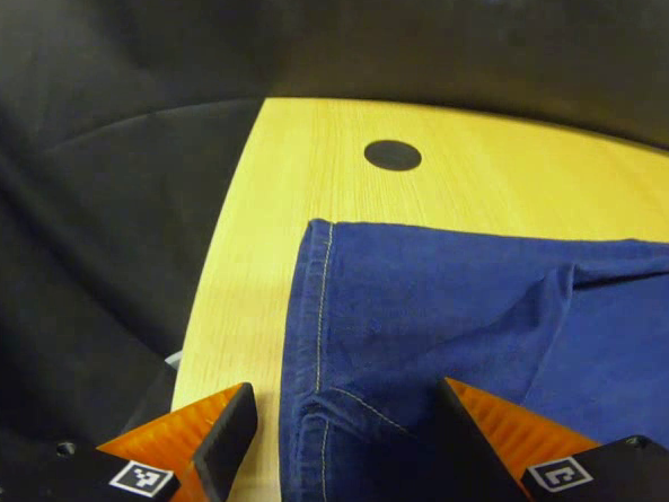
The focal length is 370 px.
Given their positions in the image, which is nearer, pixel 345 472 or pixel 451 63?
pixel 345 472

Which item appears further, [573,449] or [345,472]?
[345,472]

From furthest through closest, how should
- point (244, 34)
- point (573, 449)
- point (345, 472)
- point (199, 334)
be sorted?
point (244, 34) > point (199, 334) > point (345, 472) > point (573, 449)

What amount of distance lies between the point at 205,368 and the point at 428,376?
0.12m

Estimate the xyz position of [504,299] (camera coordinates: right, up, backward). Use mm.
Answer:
(108, -36, -210)

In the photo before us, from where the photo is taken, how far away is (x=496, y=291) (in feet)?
0.70

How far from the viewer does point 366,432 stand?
148 mm

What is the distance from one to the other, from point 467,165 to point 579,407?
267 mm

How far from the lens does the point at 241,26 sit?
0.29 meters

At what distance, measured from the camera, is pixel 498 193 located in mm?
306

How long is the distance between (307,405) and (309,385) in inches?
0.52

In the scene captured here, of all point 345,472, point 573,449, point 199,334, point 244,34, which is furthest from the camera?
point 244,34

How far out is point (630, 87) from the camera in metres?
0.34

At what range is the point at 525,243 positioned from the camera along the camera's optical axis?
24.5cm

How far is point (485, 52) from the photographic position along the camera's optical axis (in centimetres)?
32.6

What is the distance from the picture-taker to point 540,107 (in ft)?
1.28

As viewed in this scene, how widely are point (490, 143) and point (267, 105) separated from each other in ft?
0.85

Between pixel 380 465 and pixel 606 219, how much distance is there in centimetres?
33.6

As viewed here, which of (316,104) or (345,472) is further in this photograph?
(316,104)

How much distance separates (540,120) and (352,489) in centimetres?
52.0

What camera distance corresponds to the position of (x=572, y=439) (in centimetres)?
8.1

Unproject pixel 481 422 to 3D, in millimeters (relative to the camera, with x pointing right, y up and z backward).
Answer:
(50, -68, -105)

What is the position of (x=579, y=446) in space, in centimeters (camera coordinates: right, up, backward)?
(7.4, -6.9, -7.6)
